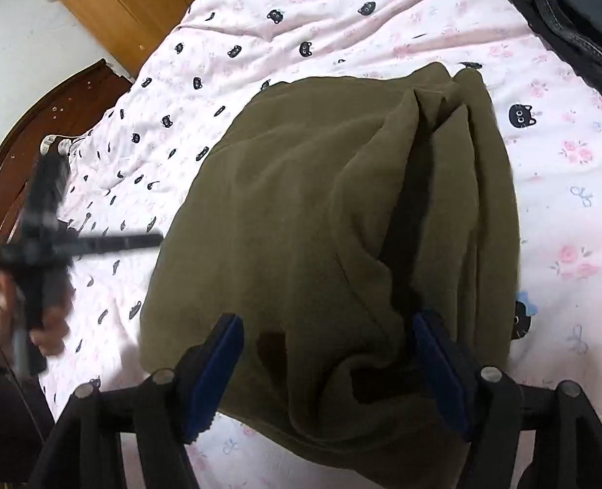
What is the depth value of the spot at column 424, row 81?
23.2 cm.
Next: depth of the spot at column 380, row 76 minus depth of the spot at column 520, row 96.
11.7 cm.
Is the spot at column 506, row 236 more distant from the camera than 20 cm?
Nope.
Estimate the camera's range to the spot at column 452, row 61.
26.7 cm.
